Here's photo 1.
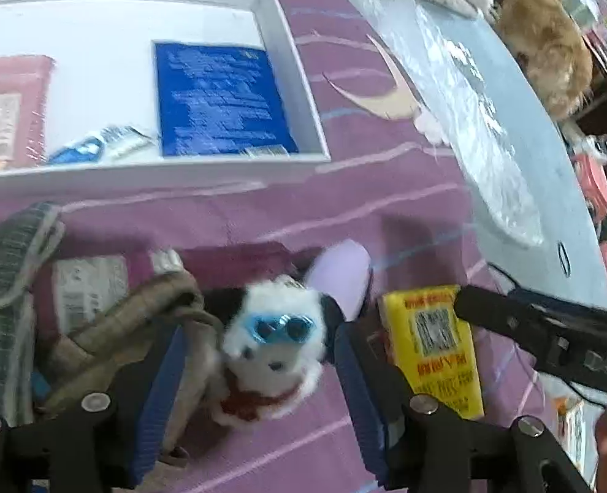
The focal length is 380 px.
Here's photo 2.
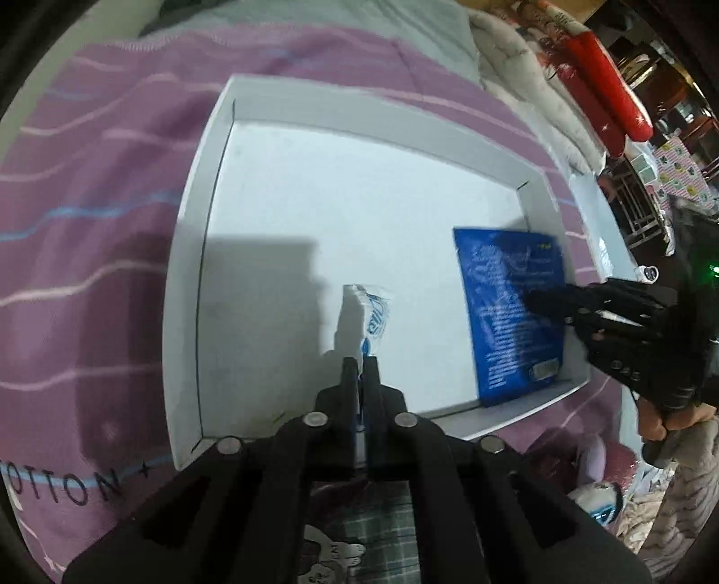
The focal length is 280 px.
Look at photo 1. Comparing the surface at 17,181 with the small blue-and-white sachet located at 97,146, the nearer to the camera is the surface at 17,181.
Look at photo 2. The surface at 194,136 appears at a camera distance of 0.117 m.
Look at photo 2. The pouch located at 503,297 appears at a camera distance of 0.185 m.
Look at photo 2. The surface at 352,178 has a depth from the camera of 0.169 m.
